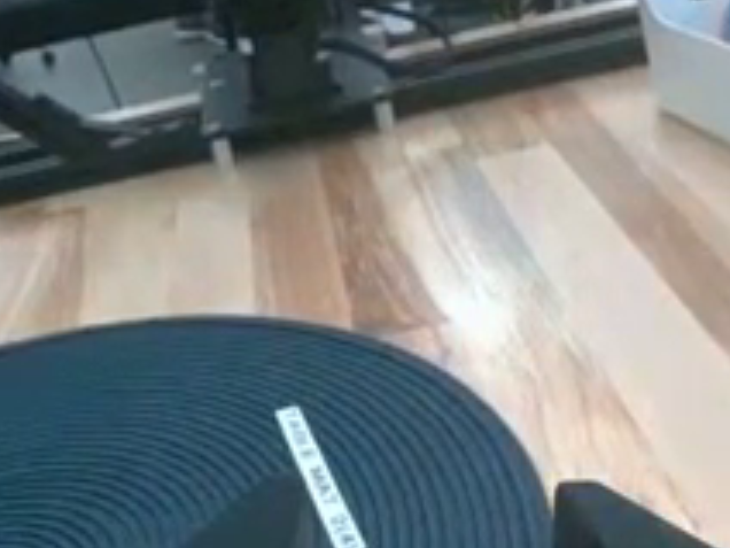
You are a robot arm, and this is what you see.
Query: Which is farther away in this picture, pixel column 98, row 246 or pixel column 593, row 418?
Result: pixel column 98, row 246
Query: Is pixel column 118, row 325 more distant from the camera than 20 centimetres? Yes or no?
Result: yes
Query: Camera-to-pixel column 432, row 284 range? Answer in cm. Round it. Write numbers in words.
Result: fifty-one centimetres
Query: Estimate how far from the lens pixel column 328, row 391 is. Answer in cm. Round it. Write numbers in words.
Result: forty-four centimetres
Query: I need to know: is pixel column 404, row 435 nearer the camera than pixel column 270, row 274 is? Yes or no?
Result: yes
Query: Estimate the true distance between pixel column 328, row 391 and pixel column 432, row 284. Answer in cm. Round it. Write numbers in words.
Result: ten centimetres
